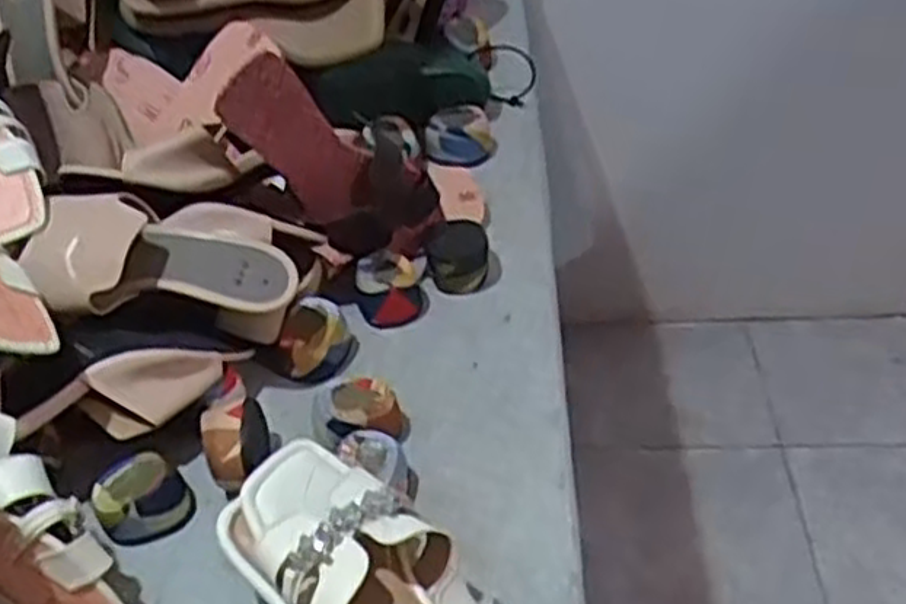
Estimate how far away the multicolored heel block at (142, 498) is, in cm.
65.9
